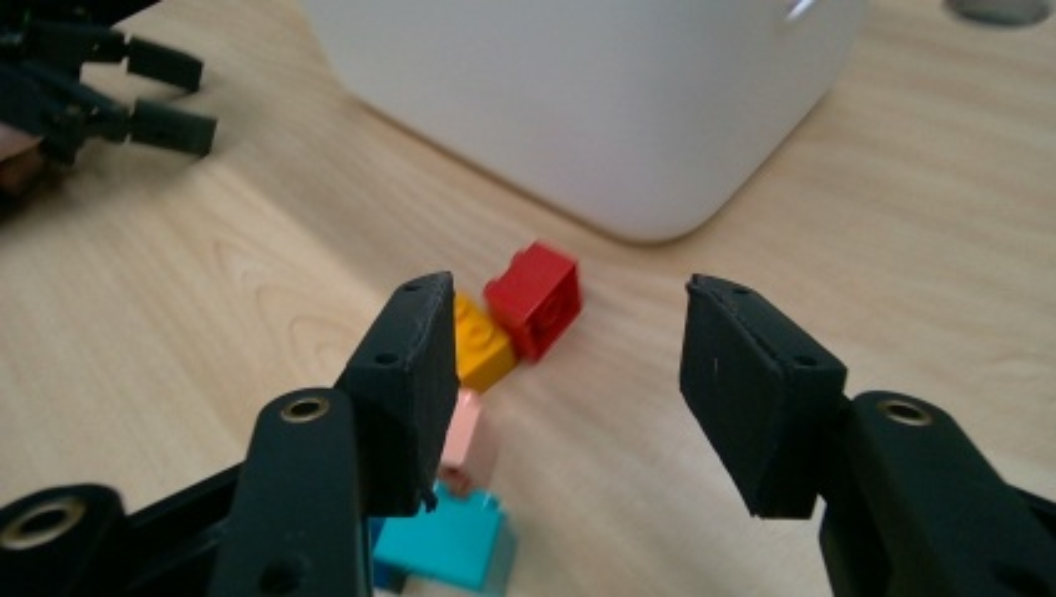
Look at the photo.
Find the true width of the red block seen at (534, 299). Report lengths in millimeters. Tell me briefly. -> About 34 mm.
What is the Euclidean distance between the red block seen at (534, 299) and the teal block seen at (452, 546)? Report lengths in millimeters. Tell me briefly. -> ~82 mm
